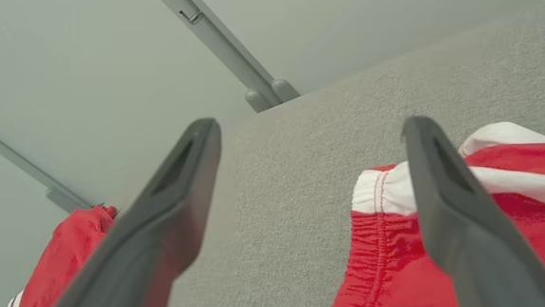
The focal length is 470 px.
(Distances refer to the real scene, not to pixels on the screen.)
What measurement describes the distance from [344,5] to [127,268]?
0.687 metres

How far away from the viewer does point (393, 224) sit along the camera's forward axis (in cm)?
21.7

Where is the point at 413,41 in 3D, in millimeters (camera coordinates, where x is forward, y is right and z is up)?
(710, 221, 174)

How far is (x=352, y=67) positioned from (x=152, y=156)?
0.625 metres

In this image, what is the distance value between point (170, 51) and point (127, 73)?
5.74 inches

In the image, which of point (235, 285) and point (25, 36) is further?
point (25, 36)

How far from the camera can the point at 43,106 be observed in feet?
3.884

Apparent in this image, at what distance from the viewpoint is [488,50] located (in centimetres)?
34.1

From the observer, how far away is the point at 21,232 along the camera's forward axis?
138.6 centimetres

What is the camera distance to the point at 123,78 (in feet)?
3.279

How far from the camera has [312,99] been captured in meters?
0.481

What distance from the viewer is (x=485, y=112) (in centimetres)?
29.9

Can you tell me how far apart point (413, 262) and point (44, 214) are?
1434 mm

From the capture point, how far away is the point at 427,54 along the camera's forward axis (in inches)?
15.52

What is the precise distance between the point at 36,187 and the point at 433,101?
1.366m

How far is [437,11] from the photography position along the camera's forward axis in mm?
658

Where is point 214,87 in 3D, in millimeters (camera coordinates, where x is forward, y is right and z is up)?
(932, -113, 132)

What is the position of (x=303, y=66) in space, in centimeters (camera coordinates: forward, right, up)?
(83.0, 5.6, 15.6)

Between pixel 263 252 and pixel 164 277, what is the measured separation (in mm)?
282
